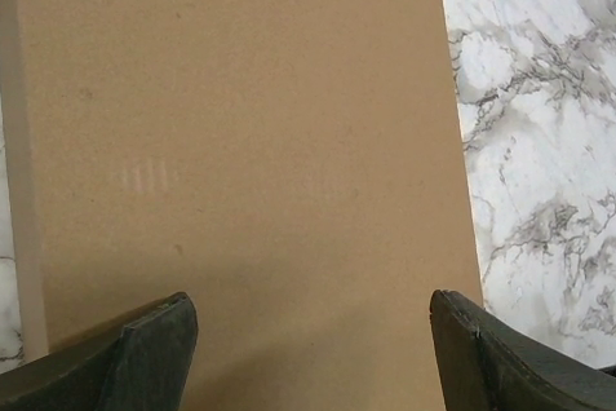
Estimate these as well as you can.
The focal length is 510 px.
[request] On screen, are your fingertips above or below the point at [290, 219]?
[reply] below
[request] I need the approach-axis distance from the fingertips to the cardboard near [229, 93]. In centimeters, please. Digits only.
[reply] 6.3
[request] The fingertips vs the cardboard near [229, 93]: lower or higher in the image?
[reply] lower
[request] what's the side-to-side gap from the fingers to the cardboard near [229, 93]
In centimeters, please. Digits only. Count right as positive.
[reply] -2.7
